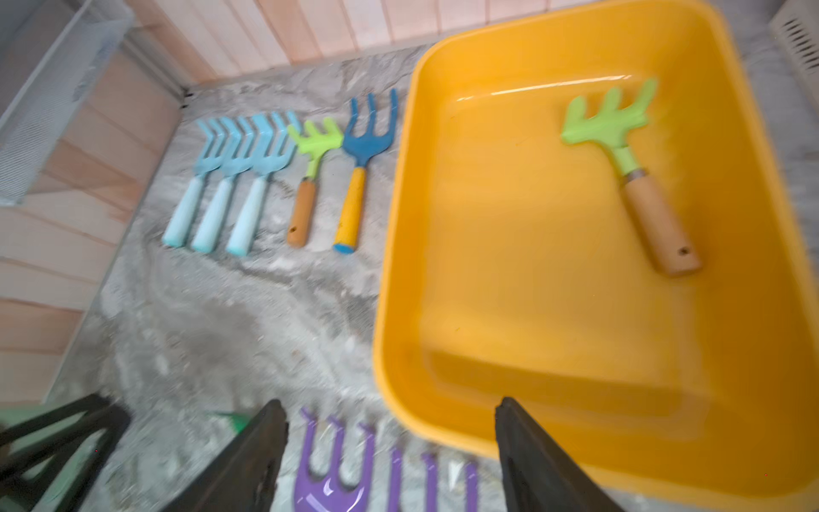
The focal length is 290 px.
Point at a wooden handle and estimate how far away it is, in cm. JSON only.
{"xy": [675, 257], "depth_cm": 22.0}
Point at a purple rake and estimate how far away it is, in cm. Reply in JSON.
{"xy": [317, 496], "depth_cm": 26.1}
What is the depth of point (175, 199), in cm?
49.5
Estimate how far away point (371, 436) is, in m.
0.266
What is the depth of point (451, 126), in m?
0.343
